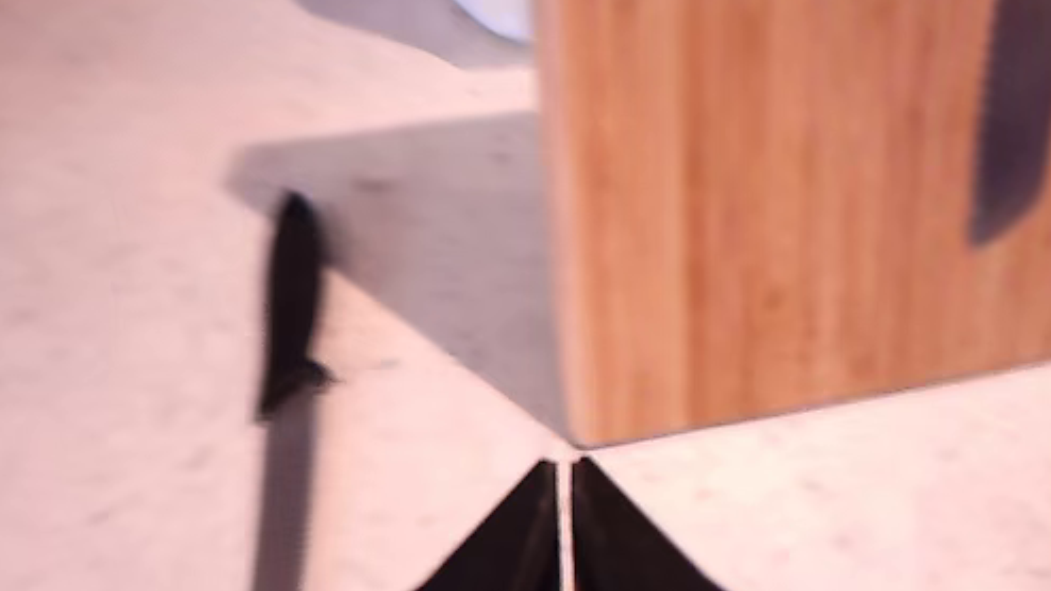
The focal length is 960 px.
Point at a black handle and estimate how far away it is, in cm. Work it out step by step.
Pixel: (290, 309)
Opposite edges: (267, 305), (320, 309)
Span in the image = sqrt((320 - 267)^2 + (309 - 305)^2) = 53 px
Actual span: about 2.0 cm
Depth = focal length * actual span / span in the image = 960 * 2.0 / 53 = 36.2 cm
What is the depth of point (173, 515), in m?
0.31
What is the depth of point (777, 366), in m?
0.32
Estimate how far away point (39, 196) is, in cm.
41.5
